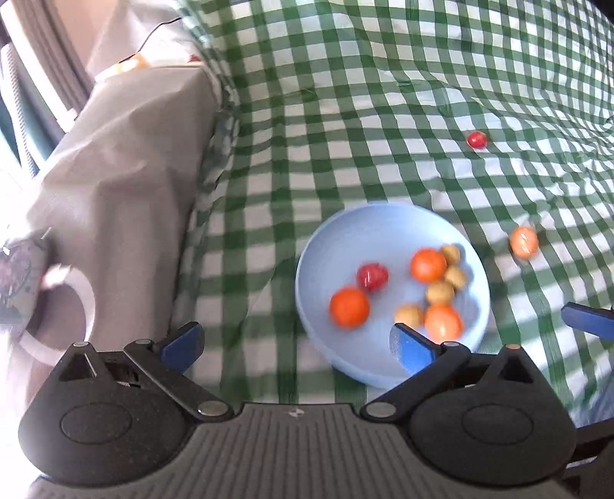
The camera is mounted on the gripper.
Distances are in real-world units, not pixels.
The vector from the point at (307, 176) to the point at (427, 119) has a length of 25 cm.
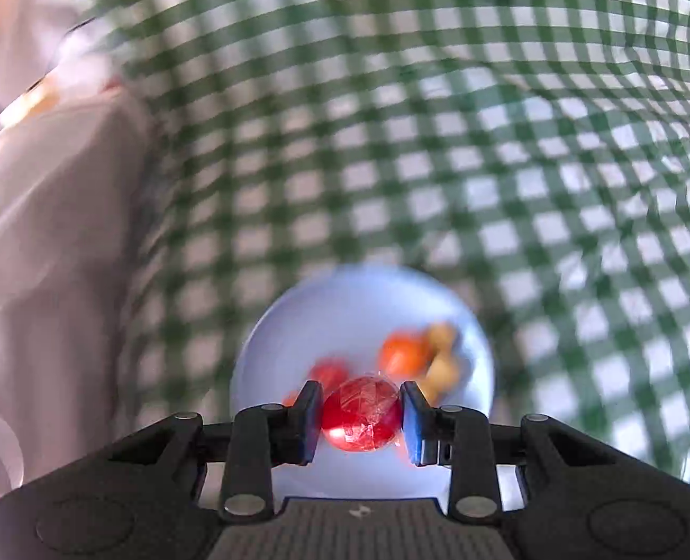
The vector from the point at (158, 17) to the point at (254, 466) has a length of 56 cm.
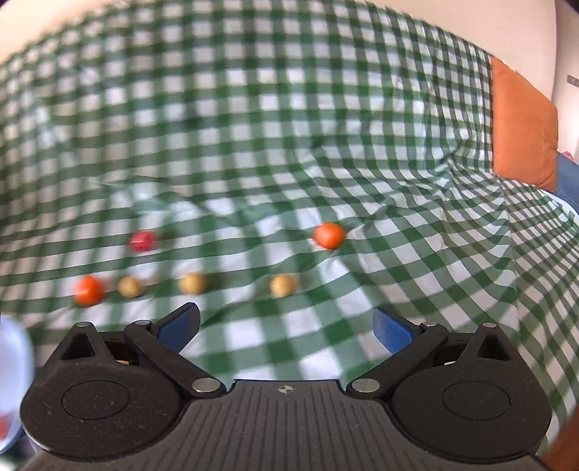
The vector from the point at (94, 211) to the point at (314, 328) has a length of 41 cm.
